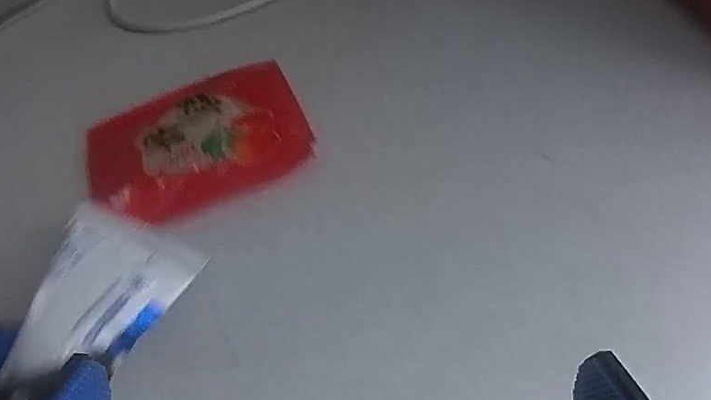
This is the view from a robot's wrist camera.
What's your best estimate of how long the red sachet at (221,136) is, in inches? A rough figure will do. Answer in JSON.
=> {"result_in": 4}
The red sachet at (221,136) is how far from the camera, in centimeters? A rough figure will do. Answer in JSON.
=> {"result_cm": 27}
